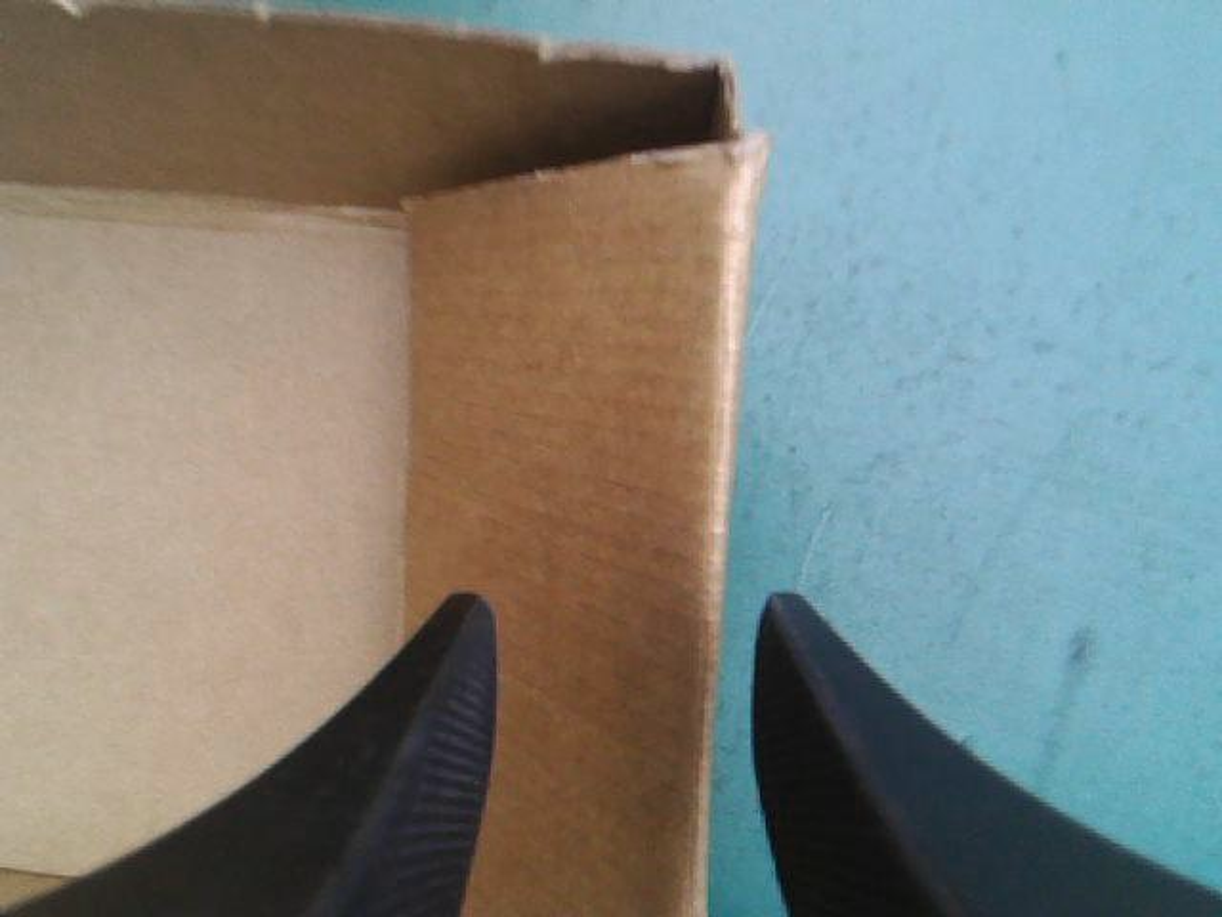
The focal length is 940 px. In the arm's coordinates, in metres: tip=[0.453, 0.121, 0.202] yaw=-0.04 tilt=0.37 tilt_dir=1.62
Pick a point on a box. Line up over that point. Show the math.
Box: pixel (371, 297)
Spot straight below the gripper: (622, 622)
Offset right in the image ~ -0.066 m
Offset up in the image ~ 0.060 m
Image right, in the arm's axes = (cos(yaw), sin(yaw)) = (cos(-0.04), sin(-0.04)) = (0.999, -0.040)
Image up, in the arm's axes = (-sin(yaw), cos(yaw)) = (0.040, 0.999)
Move = offset right * image right + offset up * image up = -0.066 * (0.999, -0.040) + 0.060 * (0.040, 0.999) = (-0.064, 0.063) m
Goal = tip + move = (0.453, 0.121) + (-0.064, 0.063) = (0.389, 0.184) m
Distance to move = sqrt((-0.064)**2 + 0.063**2) = 0.090 m
Lined up to begin with (within 0.02 m)? 0.090 >= 0.02, so no
